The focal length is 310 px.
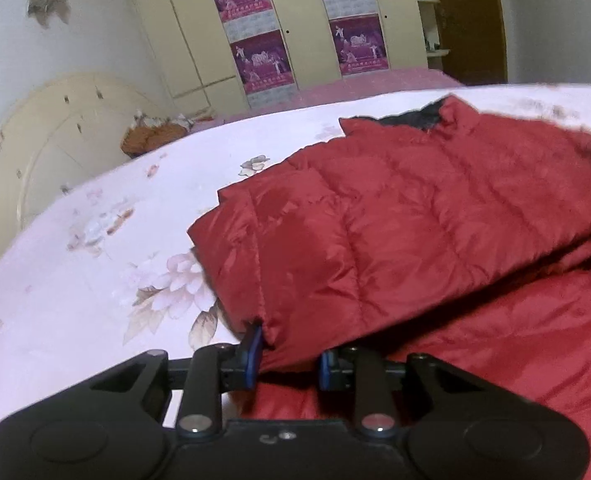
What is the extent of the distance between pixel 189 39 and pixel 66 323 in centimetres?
237.5

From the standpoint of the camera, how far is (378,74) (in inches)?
67.96

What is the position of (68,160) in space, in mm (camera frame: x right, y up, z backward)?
(-936, 347, -997)

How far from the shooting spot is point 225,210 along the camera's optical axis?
0.683 feet

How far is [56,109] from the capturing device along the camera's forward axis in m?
0.933

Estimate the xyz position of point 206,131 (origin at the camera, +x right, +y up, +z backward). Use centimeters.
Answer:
(-16.5, 20.5, -53.8)

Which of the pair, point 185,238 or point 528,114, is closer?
point 185,238

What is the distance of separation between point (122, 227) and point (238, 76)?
85.14 inches

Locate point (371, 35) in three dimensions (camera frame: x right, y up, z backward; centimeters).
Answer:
(58.0, 156.9, -193.3)

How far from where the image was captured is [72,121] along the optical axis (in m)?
1.040

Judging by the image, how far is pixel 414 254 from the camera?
13.3 cm

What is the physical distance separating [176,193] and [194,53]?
2182 millimetres

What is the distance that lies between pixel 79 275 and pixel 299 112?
425mm

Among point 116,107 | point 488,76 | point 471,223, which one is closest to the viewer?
point 471,223

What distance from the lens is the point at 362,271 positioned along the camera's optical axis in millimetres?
133

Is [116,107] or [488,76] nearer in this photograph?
[116,107]

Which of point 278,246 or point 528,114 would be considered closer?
point 278,246

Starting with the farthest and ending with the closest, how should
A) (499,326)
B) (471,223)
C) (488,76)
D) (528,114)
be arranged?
(488,76) → (528,114) → (471,223) → (499,326)

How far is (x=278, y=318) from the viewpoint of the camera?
5.31 inches

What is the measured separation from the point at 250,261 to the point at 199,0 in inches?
96.71

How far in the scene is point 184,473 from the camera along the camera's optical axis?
44 mm

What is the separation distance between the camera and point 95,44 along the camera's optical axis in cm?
124.2

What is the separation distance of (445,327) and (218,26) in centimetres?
245.2
